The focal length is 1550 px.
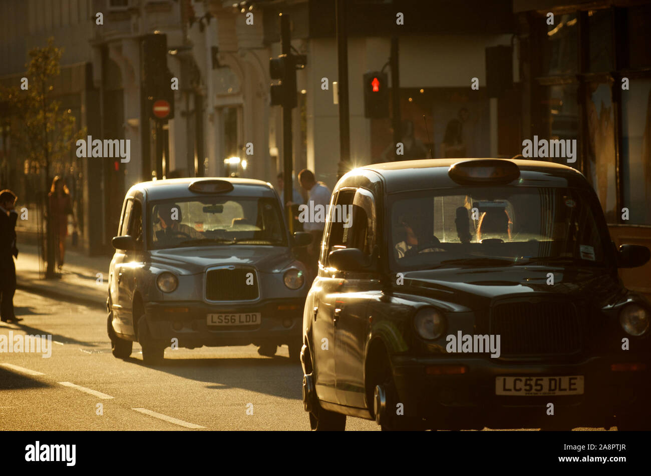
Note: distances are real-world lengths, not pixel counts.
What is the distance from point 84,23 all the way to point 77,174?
4.47 meters

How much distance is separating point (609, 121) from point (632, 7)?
1.56 meters

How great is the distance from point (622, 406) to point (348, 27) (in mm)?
22036

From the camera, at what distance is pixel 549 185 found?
9.30 metres

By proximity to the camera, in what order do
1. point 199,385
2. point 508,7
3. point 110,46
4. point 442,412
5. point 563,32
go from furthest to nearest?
point 110,46, point 508,7, point 563,32, point 199,385, point 442,412

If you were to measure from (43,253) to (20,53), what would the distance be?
2051cm

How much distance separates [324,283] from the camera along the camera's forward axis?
1006cm

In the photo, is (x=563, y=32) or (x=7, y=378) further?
(x=563, y=32)

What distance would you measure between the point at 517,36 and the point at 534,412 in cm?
1623

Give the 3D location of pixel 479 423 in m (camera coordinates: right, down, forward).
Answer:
(0.82, 0.98, 8.19)

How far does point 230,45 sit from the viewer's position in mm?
35469

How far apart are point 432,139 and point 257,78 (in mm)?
6649

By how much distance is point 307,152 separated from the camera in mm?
31547

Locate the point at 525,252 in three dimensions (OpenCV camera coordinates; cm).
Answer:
(116, 8, 895)

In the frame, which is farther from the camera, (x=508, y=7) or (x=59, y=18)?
(x=59, y=18)

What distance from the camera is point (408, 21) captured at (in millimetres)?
30375

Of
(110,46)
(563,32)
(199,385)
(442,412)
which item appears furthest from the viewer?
(110,46)

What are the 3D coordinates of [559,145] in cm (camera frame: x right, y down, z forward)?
(314, -125, 2080)

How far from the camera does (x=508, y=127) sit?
30.6 metres

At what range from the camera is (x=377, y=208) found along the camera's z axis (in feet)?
30.5

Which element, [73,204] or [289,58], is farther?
[73,204]

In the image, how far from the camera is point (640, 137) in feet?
62.5

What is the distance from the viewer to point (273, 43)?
33.8 m
